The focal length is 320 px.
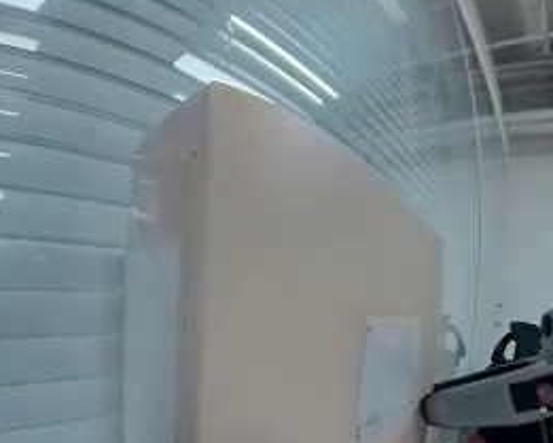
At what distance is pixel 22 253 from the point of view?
0.11m

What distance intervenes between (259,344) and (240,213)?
3.6 cm

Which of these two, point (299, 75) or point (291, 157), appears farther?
point (299, 75)

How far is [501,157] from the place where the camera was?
2.14 meters

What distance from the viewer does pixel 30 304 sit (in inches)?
4.28

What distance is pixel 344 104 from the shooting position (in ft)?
1.14

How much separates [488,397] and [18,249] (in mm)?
270

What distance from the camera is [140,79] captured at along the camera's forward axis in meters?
0.17

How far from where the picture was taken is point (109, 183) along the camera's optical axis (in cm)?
14.7

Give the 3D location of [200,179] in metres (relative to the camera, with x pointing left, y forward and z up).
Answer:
(0.019, 0.079, 0.011)

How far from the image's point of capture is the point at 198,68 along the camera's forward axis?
0.666ft

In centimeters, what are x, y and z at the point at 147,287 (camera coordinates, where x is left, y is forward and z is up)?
(3.9, 8.9, -1.9)

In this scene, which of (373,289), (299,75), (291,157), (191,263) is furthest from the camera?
(299,75)

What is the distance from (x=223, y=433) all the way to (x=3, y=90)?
16.3 cm

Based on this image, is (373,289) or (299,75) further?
(299,75)

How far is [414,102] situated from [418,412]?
1.640 feet

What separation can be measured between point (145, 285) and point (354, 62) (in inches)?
15.06

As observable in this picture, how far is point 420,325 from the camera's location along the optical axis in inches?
6.00

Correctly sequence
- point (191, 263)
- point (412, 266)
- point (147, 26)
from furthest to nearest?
point (147, 26) → point (412, 266) → point (191, 263)

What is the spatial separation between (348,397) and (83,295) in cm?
12.3

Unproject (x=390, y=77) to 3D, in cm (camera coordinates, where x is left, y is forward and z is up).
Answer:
(-16.5, 46.7, 21.3)

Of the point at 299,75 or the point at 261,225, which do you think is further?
the point at 299,75

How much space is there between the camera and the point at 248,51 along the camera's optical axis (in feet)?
0.80
